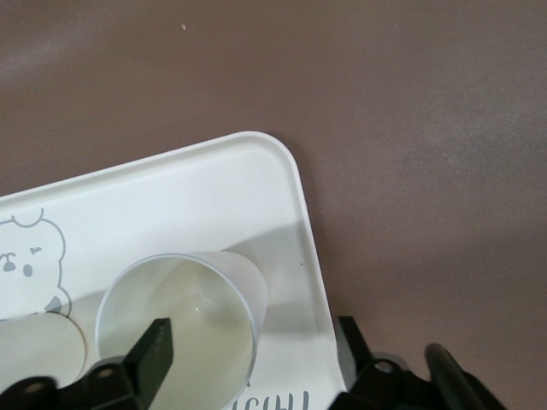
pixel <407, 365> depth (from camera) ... 21.2cm
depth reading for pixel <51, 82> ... 25.3cm
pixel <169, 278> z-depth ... 19.1cm
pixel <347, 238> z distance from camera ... 21.9cm
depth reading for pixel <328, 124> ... 22.1cm
